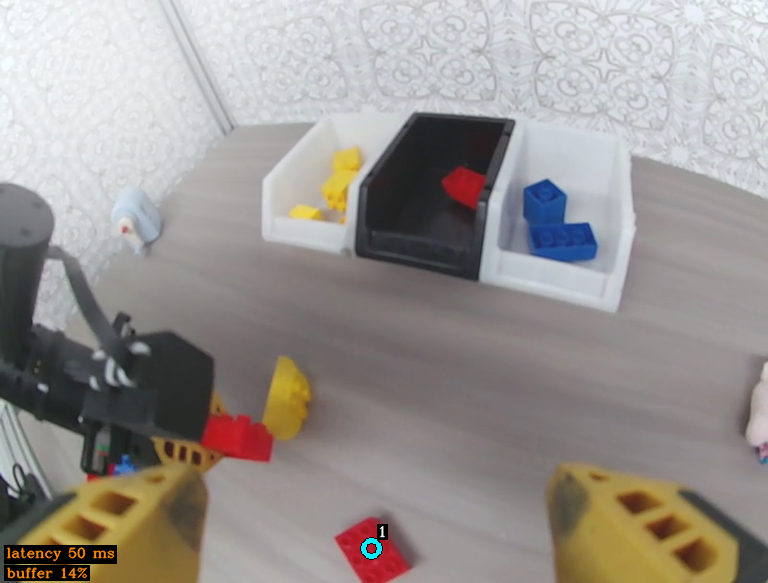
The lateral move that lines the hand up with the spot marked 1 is 7 millimetres to the left.
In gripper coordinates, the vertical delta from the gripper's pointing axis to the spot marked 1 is 167 millimetres down.
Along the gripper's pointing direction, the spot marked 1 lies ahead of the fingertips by 65 millimetres.
